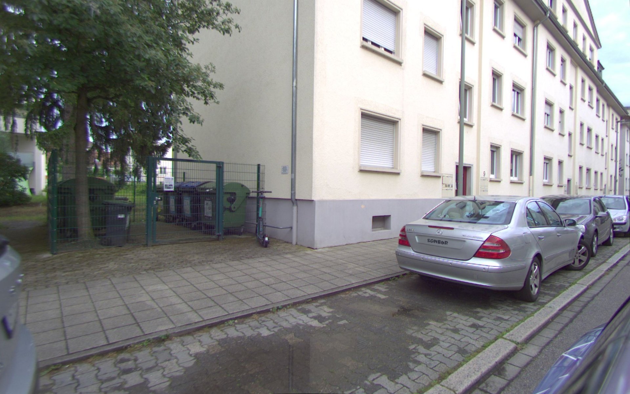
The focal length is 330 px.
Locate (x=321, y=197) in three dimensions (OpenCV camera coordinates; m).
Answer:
(0.25, 0.09, 7.54)

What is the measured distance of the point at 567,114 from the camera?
20.5 m

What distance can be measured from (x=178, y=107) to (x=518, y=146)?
15.7m

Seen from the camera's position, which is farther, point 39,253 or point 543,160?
point 543,160

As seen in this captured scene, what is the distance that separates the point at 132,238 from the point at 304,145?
15.7 feet

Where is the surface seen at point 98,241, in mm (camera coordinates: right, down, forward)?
(-4377, 958, 6717)

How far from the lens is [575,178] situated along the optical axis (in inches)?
888

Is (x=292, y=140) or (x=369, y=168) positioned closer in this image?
(x=292, y=140)

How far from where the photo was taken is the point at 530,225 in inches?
182

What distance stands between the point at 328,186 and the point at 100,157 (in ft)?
56.6

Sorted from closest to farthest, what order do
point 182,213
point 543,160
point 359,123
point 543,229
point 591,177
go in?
point 543,229 < point 359,123 < point 182,213 < point 543,160 < point 591,177

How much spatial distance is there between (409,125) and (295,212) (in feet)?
14.9

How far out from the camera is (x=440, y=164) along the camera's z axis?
36.3 feet

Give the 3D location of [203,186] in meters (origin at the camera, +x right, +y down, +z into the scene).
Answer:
(-3.03, -0.20, 9.19)

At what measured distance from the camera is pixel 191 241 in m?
7.81

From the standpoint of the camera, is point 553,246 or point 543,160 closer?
point 553,246

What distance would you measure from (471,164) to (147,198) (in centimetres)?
1145

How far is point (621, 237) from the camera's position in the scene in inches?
438

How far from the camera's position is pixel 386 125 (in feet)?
30.7

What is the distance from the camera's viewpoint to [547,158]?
18409mm

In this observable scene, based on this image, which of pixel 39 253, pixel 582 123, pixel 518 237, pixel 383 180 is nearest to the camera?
pixel 518 237

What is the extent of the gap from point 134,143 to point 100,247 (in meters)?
10.0

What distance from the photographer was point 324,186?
762 centimetres
